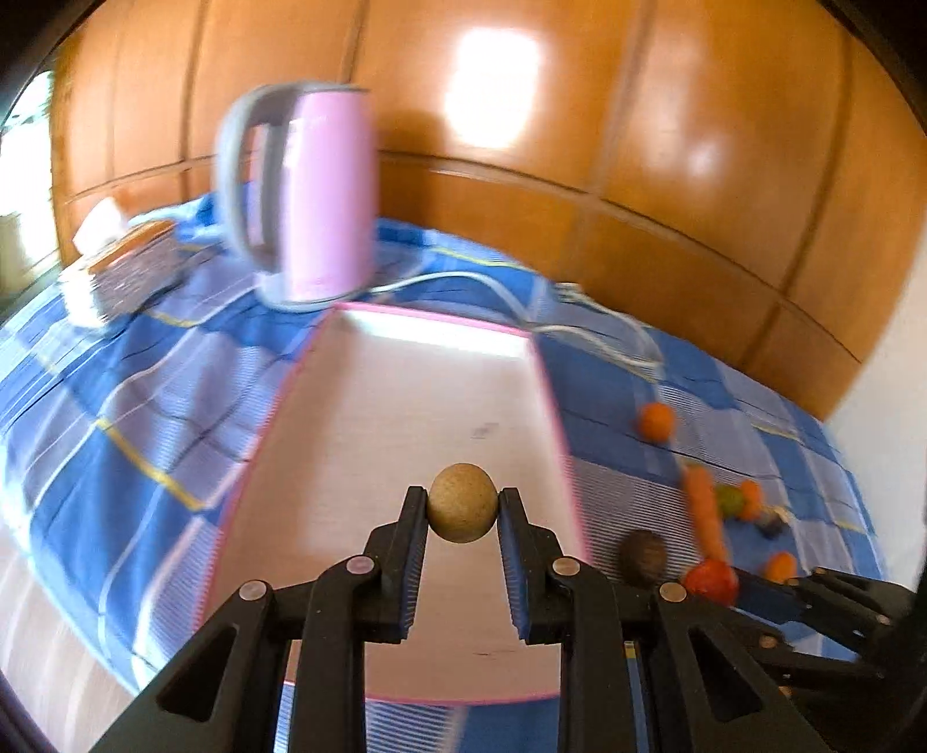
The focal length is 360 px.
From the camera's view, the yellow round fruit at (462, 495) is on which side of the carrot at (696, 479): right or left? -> Left
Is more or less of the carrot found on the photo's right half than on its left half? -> More
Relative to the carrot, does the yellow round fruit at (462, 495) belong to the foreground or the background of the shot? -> The foreground
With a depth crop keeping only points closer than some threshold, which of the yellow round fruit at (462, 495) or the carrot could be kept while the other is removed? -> The yellow round fruit
